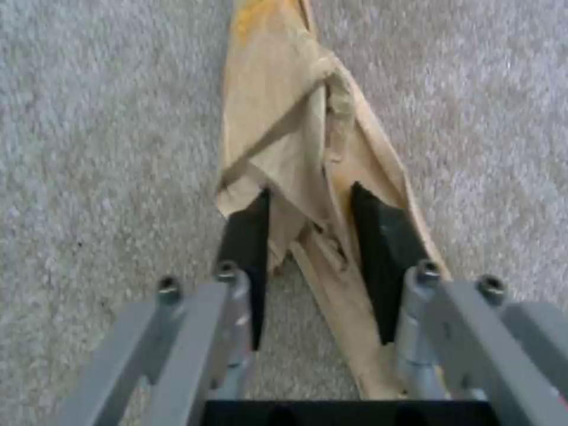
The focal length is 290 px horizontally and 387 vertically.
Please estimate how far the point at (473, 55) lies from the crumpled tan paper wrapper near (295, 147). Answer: 5.0 in
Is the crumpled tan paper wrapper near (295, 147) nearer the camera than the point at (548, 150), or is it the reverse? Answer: The crumpled tan paper wrapper near (295, 147)
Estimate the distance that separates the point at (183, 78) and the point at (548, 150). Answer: 8.4 in
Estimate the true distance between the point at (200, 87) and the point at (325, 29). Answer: 2.7 in
